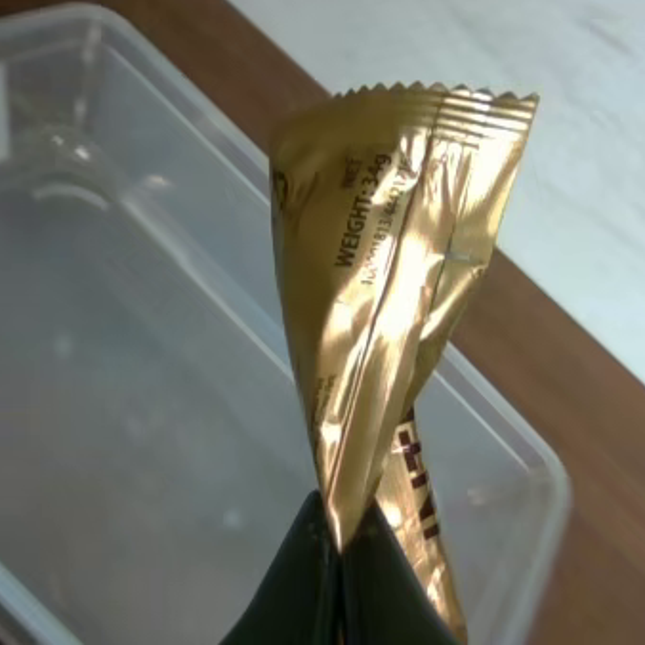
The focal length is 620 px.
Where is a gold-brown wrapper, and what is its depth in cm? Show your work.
Location: (394, 161)
Opposite edges: (346, 543), (408, 89)
Size in pixels = √((408 - 346)² + (543 - 89)²) = 458 px
Actual size ≈ 6.0 cm
Depth = focal length · actual size / size in pixels = 620 · 6.0 / 458 = 8.1 cm
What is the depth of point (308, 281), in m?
0.09
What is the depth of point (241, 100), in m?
0.46
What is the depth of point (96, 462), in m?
0.30
